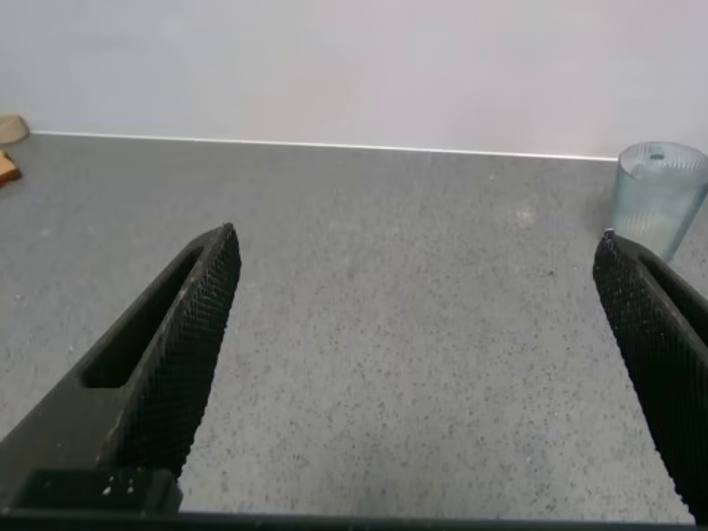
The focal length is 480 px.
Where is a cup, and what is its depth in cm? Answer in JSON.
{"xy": [664, 168], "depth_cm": 48.5}
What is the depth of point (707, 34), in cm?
52.9
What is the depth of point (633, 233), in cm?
48.0
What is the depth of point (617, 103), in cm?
60.4
